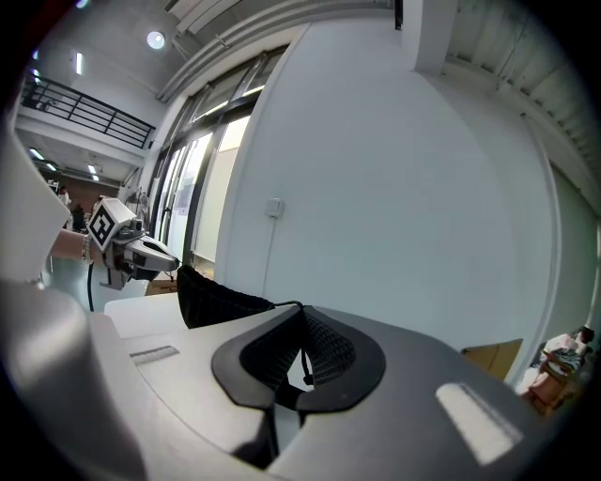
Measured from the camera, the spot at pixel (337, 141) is 63.8 centimetres away.
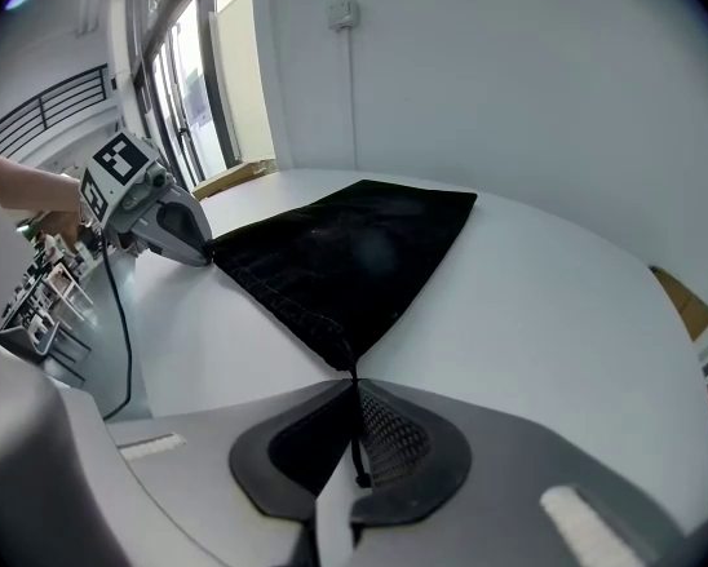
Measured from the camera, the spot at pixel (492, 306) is 15.0 centimetres away.
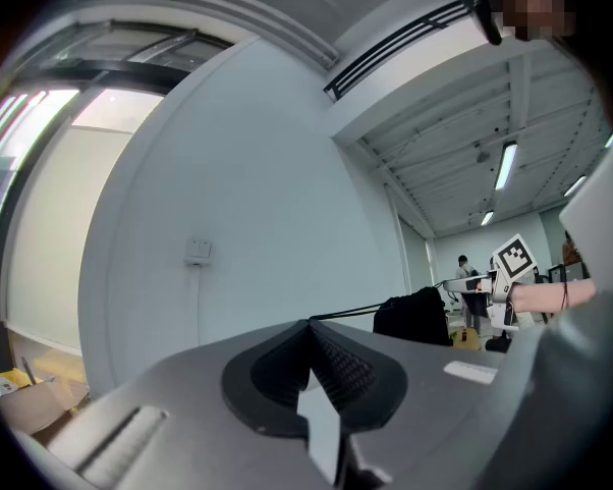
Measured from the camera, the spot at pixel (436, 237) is 426.8 centimetres away.
